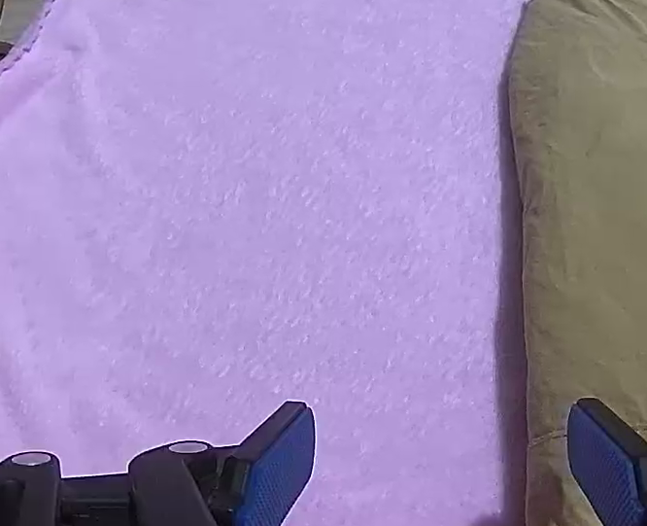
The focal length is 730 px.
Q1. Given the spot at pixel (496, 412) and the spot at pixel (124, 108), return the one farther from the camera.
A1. the spot at pixel (124, 108)

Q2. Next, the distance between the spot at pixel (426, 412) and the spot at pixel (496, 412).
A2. 2.0 cm

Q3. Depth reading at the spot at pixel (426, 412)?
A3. 20.3 cm

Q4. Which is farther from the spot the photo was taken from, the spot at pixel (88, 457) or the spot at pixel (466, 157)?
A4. the spot at pixel (466, 157)

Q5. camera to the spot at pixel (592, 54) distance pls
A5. 24.7 cm

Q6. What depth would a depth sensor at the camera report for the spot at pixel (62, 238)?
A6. 26.4 cm

